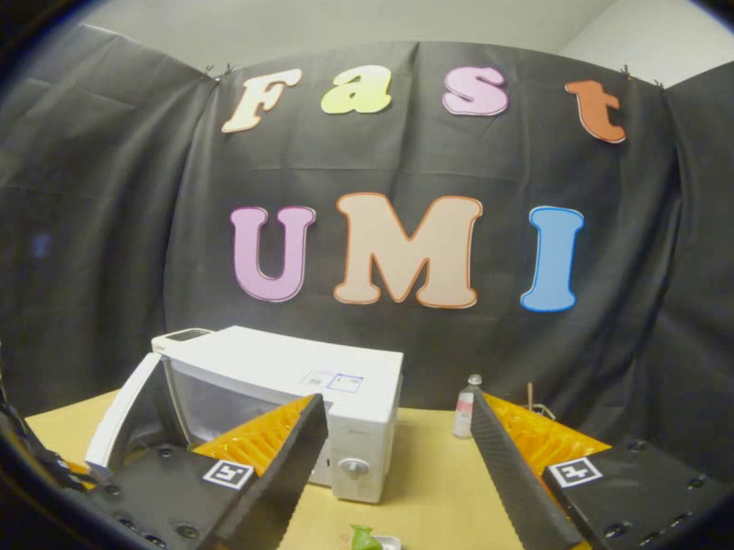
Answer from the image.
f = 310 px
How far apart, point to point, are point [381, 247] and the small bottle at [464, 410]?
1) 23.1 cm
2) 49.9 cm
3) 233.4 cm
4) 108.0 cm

2) 49.9 cm

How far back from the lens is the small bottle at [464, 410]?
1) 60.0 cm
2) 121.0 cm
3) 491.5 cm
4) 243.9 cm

1) 60.0 cm

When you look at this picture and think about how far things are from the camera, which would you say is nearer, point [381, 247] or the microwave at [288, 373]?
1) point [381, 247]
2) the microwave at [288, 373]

2) the microwave at [288, 373]

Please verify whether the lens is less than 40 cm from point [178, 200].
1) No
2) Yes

1) No

